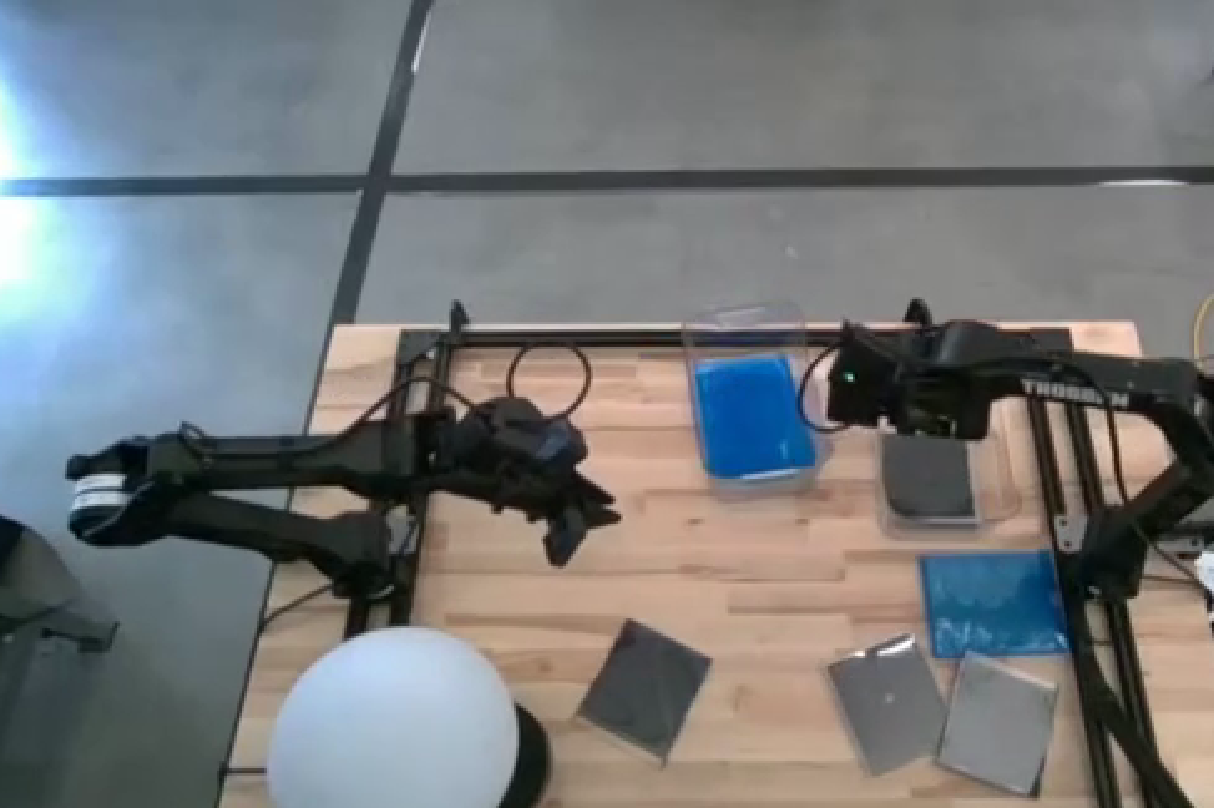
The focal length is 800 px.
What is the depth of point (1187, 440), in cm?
67.1
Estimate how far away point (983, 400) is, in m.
0.747
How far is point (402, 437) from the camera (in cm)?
74.8
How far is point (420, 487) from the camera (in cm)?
74.7
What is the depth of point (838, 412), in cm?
91.6
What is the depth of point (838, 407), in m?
0.915
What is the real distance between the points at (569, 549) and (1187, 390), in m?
0.579
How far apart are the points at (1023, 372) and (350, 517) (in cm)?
72.9
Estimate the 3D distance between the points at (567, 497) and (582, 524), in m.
0.050
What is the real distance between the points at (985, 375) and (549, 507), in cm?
45.7
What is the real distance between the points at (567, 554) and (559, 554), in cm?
0.8
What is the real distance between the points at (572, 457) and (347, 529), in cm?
28.4
